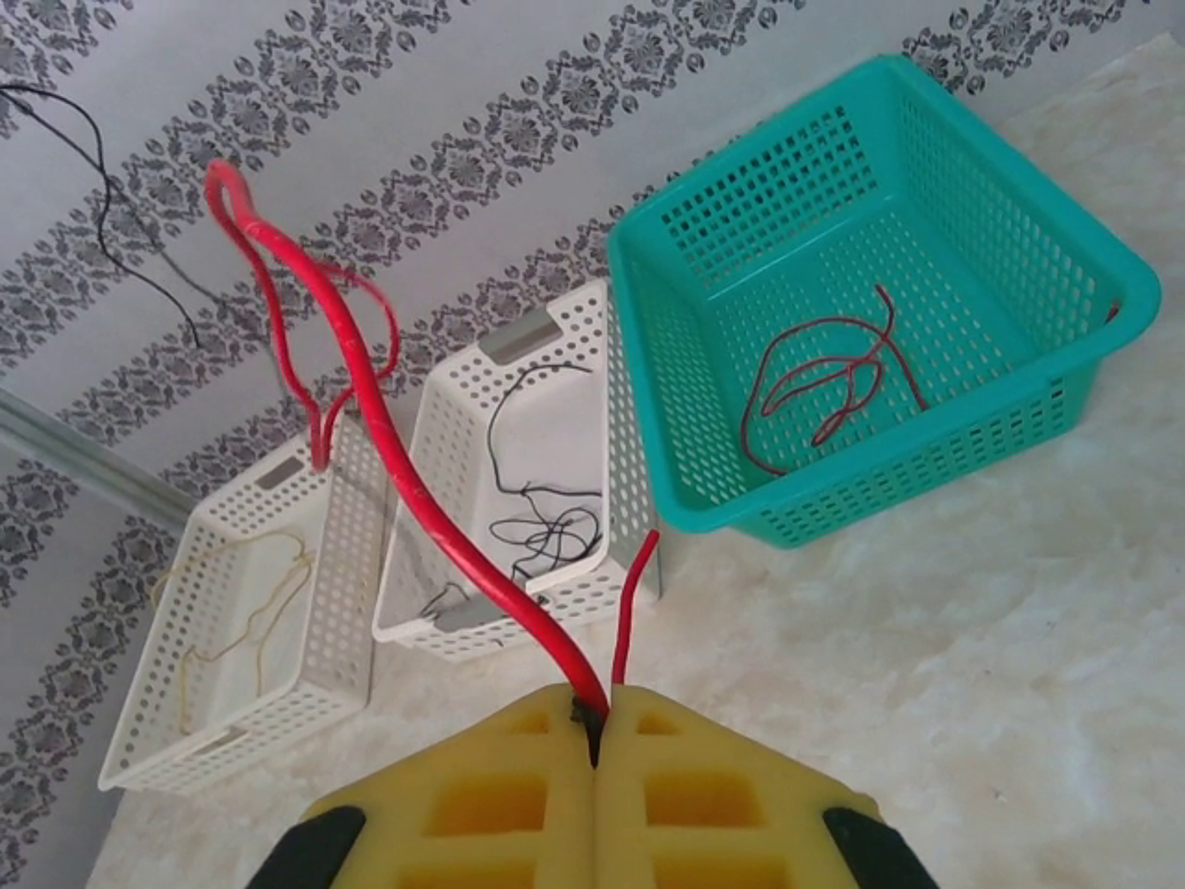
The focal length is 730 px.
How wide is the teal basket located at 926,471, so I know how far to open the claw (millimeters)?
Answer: Close to 265 mm.
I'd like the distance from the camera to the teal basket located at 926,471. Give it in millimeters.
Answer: 408 mm.
